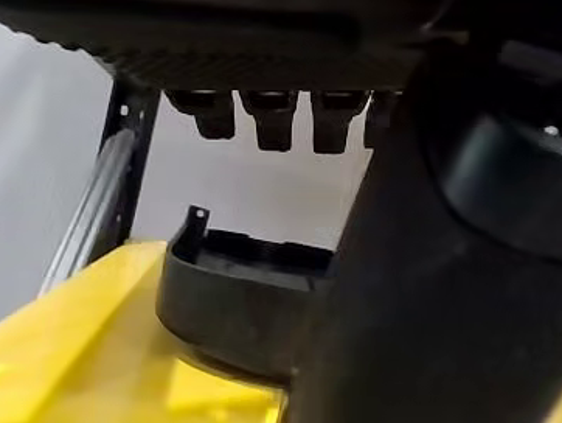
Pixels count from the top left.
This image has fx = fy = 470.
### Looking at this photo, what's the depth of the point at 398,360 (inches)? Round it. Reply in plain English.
Roughly 3 inches from the viewpoint.

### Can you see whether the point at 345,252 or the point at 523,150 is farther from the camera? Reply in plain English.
The point at 345,252 is farther.

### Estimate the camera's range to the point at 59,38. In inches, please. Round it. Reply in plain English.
Close to 3 inches.

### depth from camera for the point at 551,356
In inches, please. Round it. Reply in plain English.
3 inches from the camera.

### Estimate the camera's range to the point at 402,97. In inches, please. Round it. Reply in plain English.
It's roughly 3 inches from the lens.

